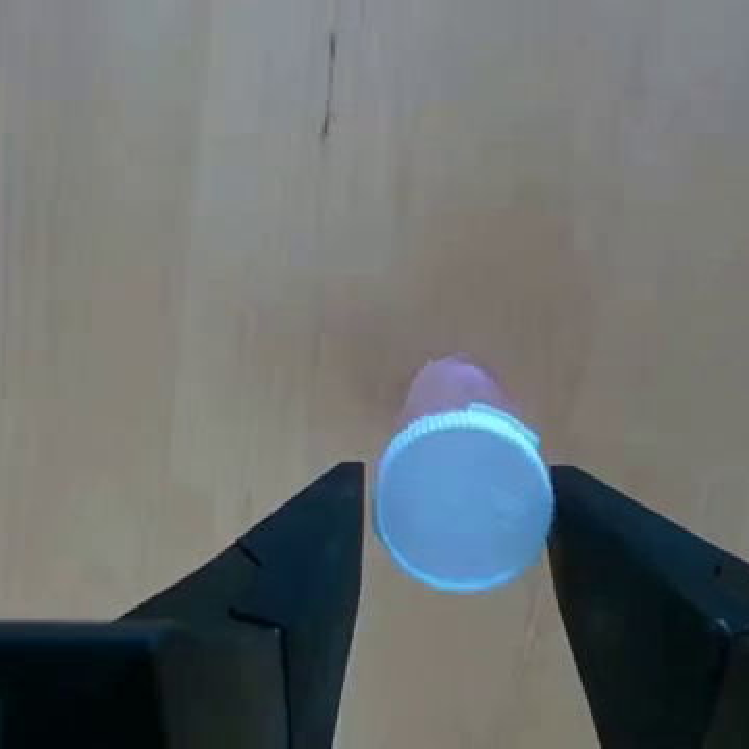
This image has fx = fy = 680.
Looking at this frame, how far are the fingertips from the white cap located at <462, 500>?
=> 2.0 centimetres
